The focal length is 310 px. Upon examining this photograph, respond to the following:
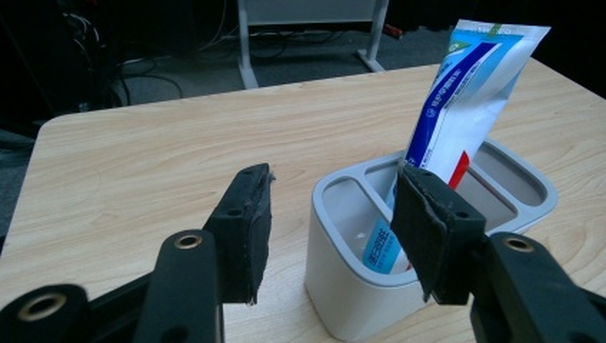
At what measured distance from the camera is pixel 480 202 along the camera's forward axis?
205 millimetres

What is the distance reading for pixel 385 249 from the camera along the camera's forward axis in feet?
0.70

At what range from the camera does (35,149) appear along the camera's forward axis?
339mm

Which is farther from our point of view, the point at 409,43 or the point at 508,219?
the point at 409,43

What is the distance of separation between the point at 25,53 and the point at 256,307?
1321 mm

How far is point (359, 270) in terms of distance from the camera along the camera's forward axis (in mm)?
149

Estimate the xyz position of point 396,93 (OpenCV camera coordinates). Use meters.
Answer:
(0.141, -0.119, 0.469)

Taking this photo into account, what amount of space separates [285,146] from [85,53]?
4.455ft

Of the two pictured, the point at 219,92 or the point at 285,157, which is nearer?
the point at 285,157

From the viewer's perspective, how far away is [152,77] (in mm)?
1570

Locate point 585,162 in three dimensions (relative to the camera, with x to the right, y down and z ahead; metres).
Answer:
(0.357, -0.012, 0.390)

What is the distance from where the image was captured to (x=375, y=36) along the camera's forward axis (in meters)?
1.73

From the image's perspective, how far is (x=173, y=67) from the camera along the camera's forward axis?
165.4 cm

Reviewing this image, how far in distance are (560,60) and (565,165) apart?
0.77 metres

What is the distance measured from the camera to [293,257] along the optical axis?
273 millimetres

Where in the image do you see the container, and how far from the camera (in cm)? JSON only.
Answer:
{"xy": [343, 300], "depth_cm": 17.8}

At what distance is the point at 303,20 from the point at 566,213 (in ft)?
4.94

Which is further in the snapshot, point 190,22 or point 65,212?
point 190,22

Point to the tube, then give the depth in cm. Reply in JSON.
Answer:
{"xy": [472, 92], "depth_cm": 17.0}
